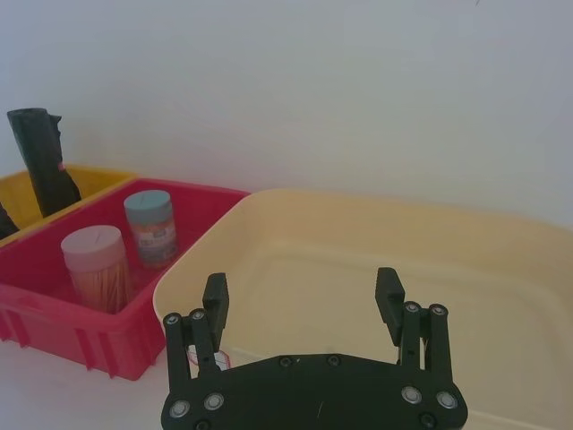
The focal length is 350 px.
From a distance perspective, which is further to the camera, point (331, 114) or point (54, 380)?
point (331, 114)

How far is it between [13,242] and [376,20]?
0.413 m

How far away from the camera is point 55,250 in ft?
1.206

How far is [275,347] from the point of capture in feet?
1.012

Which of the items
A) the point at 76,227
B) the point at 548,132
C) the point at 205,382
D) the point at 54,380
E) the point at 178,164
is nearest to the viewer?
the point at 205,382

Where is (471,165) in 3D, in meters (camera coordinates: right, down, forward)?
(0.197, -0.053, 0.376)

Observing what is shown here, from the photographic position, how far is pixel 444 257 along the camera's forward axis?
0.386 metres

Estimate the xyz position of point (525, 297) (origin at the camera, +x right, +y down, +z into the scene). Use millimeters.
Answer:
(241, 85, 354)

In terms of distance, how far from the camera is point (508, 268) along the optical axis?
1.206 feet

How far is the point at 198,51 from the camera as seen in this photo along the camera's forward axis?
1.388 ft

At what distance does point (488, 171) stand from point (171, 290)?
1.106 feet

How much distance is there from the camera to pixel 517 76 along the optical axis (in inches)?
12.74

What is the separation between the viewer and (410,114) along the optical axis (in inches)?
14.68

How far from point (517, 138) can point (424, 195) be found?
0.352 feet

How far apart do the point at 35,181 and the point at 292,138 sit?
0.335m

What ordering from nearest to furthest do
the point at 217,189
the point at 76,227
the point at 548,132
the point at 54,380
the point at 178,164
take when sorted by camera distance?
the point at 54,380
the point at 548,132
the point at 76,227
the point at 217,189
the point at 178,164

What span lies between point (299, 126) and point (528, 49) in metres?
0.234

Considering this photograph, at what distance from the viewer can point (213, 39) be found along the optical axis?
1.349 feet

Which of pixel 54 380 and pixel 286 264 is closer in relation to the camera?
pixel 54 380

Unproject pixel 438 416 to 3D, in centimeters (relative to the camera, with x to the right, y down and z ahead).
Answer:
(4.1, 5.5, 9.6)

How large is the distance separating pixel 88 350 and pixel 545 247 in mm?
419

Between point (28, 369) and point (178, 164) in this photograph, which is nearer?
point (28, 369)

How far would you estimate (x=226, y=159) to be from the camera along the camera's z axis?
476mm
